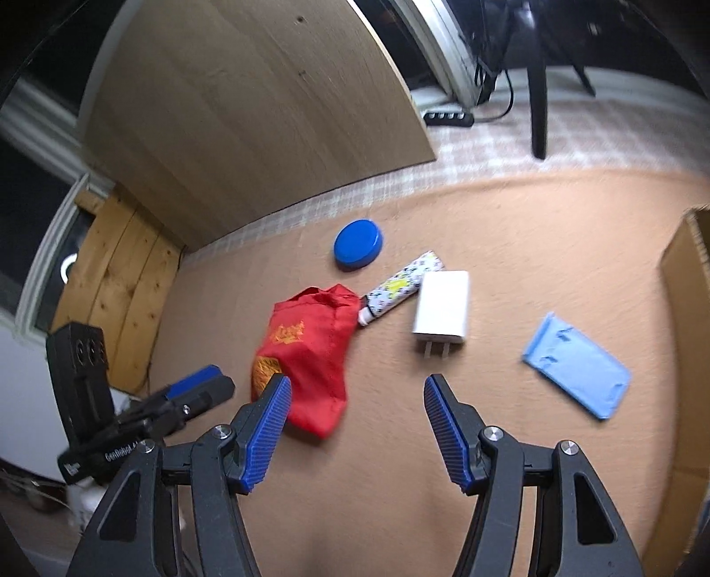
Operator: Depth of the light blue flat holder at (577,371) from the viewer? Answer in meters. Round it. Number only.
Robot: 0.13
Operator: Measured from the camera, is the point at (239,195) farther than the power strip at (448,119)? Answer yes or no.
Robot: Yes.
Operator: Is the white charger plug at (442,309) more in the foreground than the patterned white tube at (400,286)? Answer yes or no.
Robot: Yes.
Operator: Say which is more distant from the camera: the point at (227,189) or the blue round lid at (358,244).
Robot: point at (227,189)
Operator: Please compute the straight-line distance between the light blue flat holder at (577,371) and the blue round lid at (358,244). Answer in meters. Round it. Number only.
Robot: 0.21
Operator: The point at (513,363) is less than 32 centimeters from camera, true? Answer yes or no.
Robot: Yes.
